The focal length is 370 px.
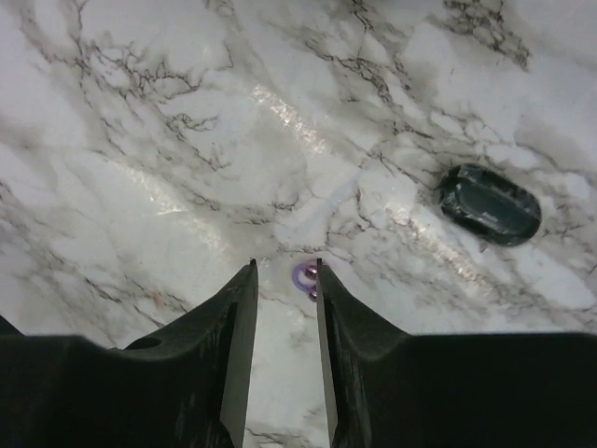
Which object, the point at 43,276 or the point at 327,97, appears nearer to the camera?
the point at 327,97

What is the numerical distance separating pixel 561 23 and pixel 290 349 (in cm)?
27.7

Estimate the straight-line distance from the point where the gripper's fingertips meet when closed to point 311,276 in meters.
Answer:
0.107

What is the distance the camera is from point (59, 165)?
0.839 feet

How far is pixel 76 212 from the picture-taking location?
10.18 inches

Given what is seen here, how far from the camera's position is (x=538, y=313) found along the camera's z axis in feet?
0.814

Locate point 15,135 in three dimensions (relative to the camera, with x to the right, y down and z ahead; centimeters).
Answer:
(-20.1, -6.4, 25.5)

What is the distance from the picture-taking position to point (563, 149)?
0.236m

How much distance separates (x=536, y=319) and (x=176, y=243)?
0.255 m

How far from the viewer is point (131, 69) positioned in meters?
0.246

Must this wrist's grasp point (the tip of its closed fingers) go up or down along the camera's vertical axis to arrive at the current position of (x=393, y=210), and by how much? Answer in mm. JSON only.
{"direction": "up", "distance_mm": 30}

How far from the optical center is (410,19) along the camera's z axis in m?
0.233

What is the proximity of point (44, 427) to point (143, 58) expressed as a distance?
0.264 m

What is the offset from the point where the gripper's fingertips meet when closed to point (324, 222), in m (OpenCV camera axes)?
(0.022, -0.022, 0.101)

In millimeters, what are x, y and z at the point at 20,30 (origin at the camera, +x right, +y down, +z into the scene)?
(-191, -133, 247)

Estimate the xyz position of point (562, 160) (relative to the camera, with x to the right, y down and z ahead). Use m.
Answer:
(0.172, -0.043, 0.237)

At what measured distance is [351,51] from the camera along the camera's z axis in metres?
0.237

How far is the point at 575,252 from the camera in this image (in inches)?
9.56

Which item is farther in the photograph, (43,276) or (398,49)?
(43,276)

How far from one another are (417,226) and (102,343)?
0.242 metres

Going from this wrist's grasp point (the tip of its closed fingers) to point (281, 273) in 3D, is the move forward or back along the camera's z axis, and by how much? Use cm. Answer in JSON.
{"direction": "forward", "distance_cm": 10.6}

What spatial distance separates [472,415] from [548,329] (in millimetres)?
275

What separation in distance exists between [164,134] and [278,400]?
20.5cm

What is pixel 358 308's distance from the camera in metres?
0.099

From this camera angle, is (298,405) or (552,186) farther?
(298,405)
